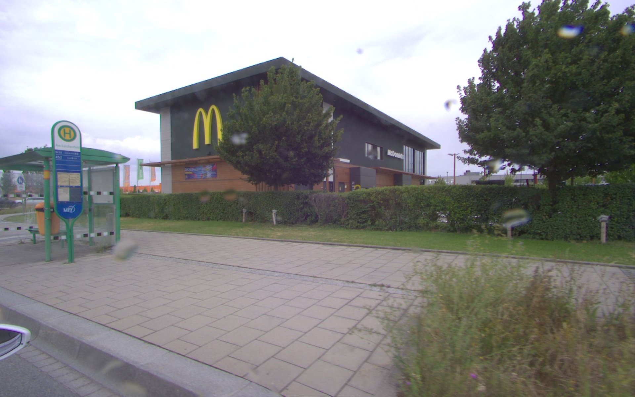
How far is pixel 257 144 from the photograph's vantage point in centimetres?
1255

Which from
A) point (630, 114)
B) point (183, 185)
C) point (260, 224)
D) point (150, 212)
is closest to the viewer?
point (630, 114)

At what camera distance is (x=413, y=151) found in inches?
1886

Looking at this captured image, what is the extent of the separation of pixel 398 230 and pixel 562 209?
4519 millimetres

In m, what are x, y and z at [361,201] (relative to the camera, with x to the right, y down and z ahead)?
(1.59, -0.09, 11.85)

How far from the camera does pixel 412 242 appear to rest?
321 inches

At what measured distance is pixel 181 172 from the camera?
2726cm

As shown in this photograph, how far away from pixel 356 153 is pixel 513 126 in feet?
79.9

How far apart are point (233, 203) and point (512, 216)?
11.3 metres

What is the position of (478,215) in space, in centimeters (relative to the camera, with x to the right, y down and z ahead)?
(471, 32, 954)

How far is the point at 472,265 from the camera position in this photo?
582 cm

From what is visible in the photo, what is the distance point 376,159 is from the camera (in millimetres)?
36374

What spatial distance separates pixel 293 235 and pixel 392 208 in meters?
3.65

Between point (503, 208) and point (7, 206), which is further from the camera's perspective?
point (7, 206)

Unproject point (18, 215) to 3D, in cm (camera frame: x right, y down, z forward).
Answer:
(-2223, 76, 2407)

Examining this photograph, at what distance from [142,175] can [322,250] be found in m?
75.0

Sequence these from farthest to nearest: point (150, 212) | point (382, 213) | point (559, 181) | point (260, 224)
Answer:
point (150, 212), point (260, 224), point (382, 213), point (559, 181)

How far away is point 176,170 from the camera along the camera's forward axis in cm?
2766

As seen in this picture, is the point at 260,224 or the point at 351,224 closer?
the point at 351,224

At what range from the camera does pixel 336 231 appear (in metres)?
10.9

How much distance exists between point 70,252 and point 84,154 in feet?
8.52

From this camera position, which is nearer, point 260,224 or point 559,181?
point 559,181

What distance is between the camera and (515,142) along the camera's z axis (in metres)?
7.40
